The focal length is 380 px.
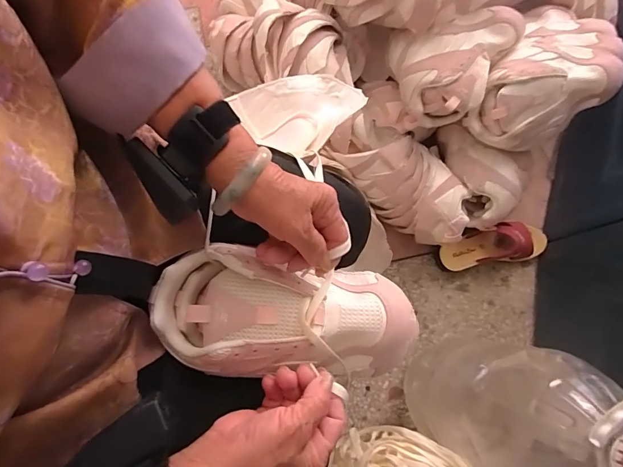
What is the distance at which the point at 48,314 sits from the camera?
20.3cm

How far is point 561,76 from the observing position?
64.1cm

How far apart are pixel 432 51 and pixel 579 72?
236 mm

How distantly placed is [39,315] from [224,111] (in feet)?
0.590

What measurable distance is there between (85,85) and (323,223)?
0.667 feet

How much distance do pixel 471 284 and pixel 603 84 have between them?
1.340 feet

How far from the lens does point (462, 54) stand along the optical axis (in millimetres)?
643

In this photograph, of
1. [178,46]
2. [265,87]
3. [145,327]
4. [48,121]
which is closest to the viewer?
[48,121]

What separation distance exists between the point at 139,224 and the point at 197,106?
131 millimetres

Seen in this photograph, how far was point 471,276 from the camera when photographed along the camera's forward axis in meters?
0.816

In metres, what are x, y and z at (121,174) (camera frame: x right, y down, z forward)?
(-0.168, -0.052, 0.321)

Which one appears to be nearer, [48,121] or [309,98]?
[48,121]

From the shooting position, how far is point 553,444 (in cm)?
43.2

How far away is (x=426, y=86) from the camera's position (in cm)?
65.8

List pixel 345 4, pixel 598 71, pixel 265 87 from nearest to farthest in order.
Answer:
pixel 265 87, pixel 598 71, pixel 345 4

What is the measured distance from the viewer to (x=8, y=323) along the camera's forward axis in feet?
0.605

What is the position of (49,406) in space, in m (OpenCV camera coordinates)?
(-0.193, 0.127, 0.264)

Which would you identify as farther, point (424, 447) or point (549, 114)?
point (549, 114)

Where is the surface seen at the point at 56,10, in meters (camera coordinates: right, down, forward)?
(-0.162, -0.141, 0.229)

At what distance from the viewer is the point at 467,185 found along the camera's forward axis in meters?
0.725

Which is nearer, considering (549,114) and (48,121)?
(48,121)

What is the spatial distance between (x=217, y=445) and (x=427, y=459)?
394 millimetres

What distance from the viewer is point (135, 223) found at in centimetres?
33.3
